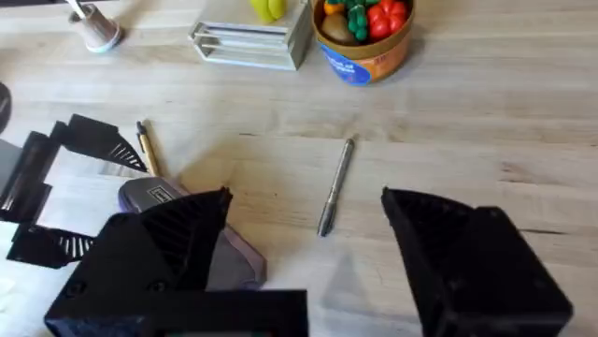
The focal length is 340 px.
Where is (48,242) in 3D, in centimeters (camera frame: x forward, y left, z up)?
(38.5, 28.7, -8.9)

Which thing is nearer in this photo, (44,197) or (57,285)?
(44,197)

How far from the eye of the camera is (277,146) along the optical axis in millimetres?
516

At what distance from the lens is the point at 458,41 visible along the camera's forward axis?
51.5 centimetres

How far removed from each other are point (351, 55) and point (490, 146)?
8.43 inches

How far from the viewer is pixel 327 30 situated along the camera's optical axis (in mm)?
456

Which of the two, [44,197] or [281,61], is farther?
[281,61]

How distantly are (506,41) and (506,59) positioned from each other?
0.032 meters

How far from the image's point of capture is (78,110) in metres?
0.651

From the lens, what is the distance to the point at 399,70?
519mm

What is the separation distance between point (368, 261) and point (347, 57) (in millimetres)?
265

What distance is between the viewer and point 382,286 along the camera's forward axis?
0.407m

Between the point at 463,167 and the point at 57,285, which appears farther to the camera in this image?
the point at 57,285

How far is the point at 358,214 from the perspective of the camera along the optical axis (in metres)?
0.447

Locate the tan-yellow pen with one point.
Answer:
[146,151]

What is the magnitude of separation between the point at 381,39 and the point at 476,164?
0.662ft

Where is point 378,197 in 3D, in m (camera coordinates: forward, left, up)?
(0.450, -0.100, -0.044)

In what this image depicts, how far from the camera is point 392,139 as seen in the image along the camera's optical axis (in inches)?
18.77
